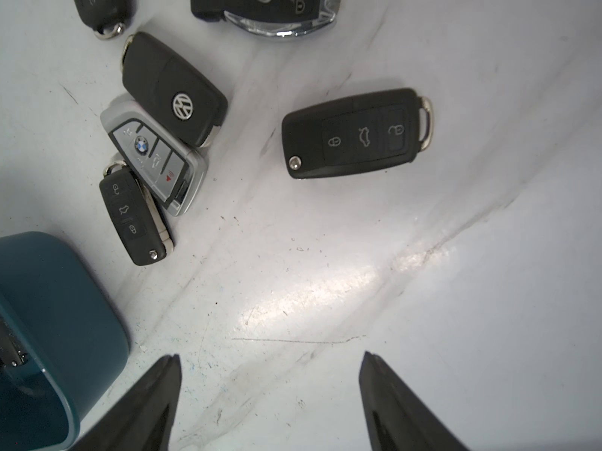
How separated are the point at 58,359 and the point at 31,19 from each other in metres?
0.213

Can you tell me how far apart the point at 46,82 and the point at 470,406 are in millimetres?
348

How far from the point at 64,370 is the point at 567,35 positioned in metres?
0.312

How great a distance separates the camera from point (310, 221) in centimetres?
15.5

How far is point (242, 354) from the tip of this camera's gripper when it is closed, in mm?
114

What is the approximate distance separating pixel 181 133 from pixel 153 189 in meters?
0.042

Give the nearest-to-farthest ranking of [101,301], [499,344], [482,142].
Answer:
[482,142]
[499,344]
[101,301]

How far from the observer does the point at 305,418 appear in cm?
20.0

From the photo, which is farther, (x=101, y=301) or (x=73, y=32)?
(x=101, y=301)

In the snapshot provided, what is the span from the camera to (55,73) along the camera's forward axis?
0.513 feet

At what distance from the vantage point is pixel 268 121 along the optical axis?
0.142 metres

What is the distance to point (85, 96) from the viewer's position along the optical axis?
0.157m

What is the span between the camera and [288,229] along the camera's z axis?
0.521ft

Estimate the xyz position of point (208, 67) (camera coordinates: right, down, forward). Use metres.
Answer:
(-0.053, -0.084, 0.139)

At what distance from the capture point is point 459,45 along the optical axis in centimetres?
12.1

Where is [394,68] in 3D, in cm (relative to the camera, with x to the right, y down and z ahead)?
(4.4, -7.0, 12.7)

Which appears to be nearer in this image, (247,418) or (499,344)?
(499,344)

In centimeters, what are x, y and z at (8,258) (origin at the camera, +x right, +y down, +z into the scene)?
(-19.5, 2.0, 14.6)

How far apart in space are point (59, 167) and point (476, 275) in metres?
0.292

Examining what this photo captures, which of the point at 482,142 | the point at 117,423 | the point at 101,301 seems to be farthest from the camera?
the point at 101,301

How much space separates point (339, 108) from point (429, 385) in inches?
6.57

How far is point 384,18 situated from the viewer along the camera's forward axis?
122mm

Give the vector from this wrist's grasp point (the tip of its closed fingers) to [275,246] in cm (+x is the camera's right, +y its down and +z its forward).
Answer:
(-0.6, -3.8, 6.9)

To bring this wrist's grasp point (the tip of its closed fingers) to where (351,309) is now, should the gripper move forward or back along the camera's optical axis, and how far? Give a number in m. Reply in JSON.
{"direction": "forward", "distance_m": 0.072}

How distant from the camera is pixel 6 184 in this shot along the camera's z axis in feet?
0.630

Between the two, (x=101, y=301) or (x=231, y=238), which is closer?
(x=231, y=238)

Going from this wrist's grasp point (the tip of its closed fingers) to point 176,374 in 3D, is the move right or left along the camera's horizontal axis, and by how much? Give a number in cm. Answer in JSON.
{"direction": "left", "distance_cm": 3.4}
